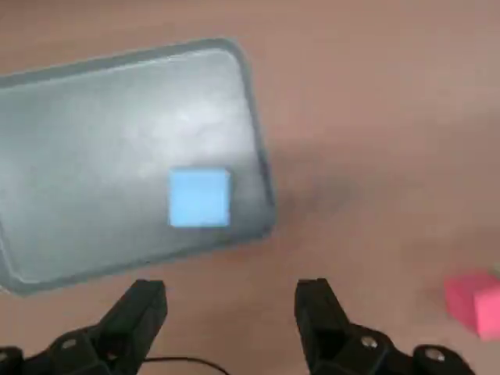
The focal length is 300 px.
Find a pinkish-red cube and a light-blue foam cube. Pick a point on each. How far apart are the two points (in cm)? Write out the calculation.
Pinkish-red cube: pixel (472, 301), depth ≈ 39.9 cm
Light-blue foam cube: pixel (200, 198), depth ≈ 31.6 cm
Offset in the image plane ≈ 37.4 cm
Depth offset = 39.9 − 31.6 = 8.3 cm
Straight-line distance = √(offset in the image plane² + depth offset²) = √(37.4² + 8.3²) = 38.3 cm
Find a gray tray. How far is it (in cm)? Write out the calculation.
Position in the image: (101, 117)
Edges: (104, 59), (141, 265)
Apparent span = √((141 − 104)² + (265 − 59)²) = 209 px
Physical span ≈ 25.1 cm
Distance from the camera = focal length × physical span ÷ apparent span = 300 × 25.1 ÷ 209 = 36.0 cm
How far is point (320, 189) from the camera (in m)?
0.396
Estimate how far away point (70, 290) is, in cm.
37.9
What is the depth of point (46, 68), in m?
0.332
